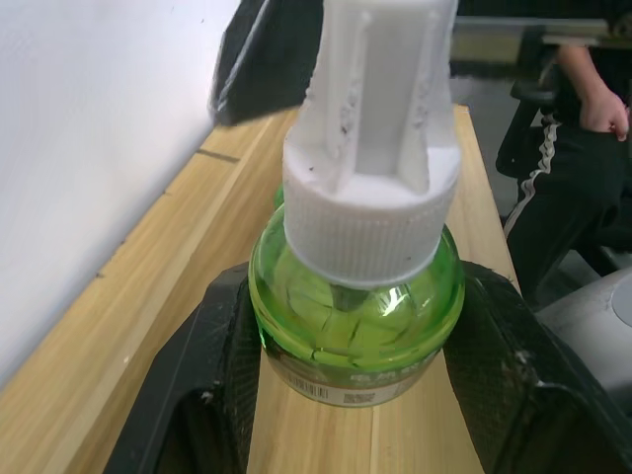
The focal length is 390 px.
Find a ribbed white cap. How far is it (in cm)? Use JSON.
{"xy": [371, 157], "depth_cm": 5.3}
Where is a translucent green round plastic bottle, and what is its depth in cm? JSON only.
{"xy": [348, 346], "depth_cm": 6.5}
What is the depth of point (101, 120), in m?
0.255
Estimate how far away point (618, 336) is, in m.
0.255
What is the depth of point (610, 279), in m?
0.273
